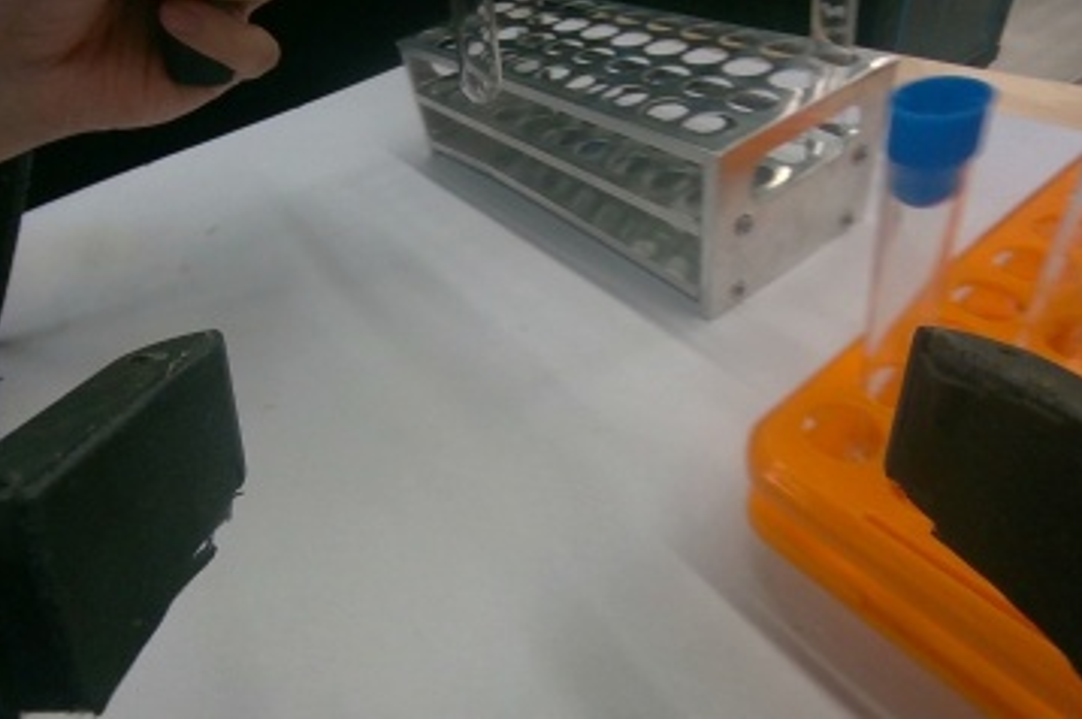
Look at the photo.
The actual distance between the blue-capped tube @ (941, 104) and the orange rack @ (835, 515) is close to 3.4 inches.
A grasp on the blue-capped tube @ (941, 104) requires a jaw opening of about 0.6 inches.
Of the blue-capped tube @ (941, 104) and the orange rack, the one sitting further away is the orange rack.
